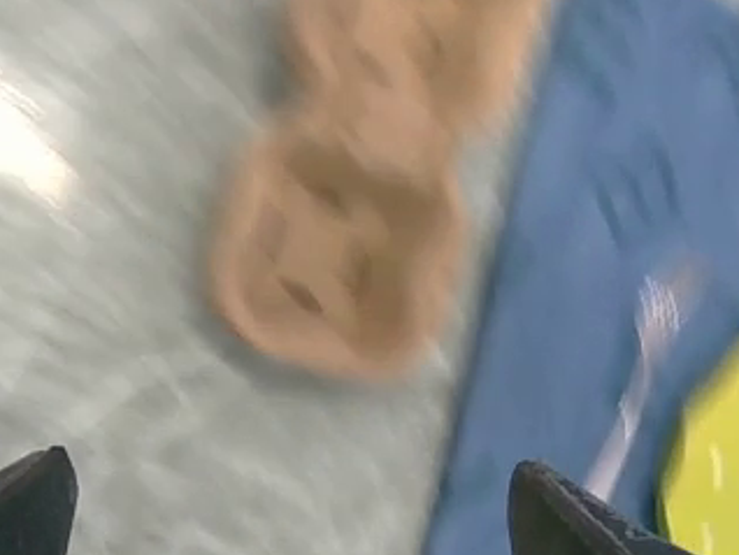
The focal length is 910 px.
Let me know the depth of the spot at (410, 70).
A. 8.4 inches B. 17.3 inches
B. 17.3 inches
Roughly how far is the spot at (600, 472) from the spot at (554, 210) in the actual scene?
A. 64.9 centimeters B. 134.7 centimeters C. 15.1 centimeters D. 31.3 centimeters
C. 15.1 centimeters
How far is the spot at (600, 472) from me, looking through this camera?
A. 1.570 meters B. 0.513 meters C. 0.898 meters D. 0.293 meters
B. 0.513 meters
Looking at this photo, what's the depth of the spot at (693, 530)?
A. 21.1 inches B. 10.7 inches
A. 21.1 inches
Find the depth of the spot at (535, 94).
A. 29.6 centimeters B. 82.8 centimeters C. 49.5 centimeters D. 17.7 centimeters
C. 49.5 centimeters
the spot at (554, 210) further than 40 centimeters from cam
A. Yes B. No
A. Yes
